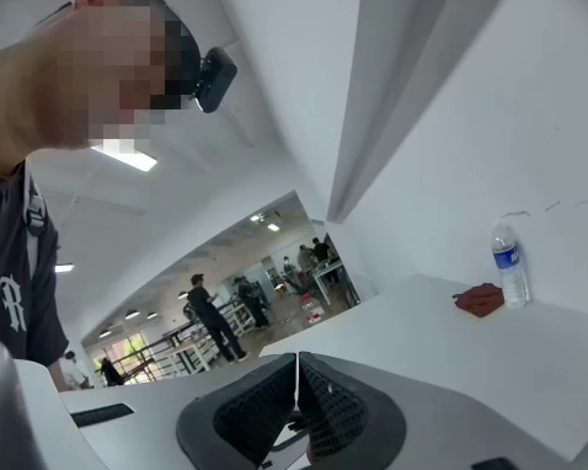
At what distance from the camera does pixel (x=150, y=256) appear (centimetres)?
Somewhere near 244 cm.
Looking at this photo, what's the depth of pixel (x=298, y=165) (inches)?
It's about 89 in away.
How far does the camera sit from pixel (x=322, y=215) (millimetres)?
It's about 2351 mm away.
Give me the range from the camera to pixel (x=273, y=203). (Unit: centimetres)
Pixel (x=273, y=203) sits about 246 cm away.
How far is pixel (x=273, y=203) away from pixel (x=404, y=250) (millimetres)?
Estimated: 1832 mm.
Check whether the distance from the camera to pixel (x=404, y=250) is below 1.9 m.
yes
